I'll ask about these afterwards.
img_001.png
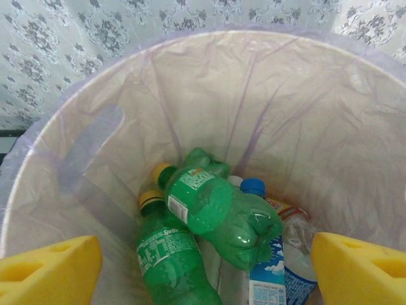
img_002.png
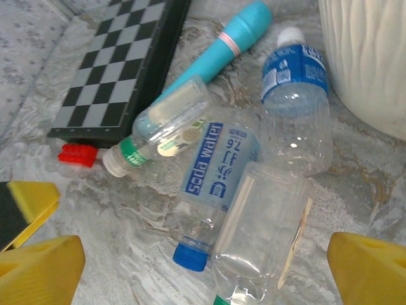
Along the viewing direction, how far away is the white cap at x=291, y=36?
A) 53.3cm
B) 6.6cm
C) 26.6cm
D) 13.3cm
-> C) 26.6cm
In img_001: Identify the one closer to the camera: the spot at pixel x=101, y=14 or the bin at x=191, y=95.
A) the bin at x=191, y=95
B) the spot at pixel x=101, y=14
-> A) the bin at x=191, y=95
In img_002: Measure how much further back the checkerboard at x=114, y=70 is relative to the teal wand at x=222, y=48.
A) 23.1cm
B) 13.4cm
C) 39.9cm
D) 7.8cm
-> D) 7.8cm
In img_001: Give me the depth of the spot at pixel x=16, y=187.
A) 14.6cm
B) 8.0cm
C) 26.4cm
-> A) 14.6cm
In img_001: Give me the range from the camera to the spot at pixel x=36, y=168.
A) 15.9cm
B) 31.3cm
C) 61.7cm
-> A) 15.9cm
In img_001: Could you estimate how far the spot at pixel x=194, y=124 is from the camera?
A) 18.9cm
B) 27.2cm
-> B) 27.2cm
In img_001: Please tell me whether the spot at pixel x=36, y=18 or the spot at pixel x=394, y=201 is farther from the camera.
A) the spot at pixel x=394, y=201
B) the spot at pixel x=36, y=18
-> B) the spot at pixel x=36, y=18
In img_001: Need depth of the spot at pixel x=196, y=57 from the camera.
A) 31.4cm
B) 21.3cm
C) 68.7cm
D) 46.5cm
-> B) 21.3cm
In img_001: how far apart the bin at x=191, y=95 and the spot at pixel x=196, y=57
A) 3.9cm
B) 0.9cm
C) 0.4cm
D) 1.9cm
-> A) 3.9cm
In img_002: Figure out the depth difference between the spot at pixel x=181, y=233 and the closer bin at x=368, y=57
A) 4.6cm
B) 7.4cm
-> B) 7.4cm
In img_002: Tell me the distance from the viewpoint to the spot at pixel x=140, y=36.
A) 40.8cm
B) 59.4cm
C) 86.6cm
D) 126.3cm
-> A) 40.8cm
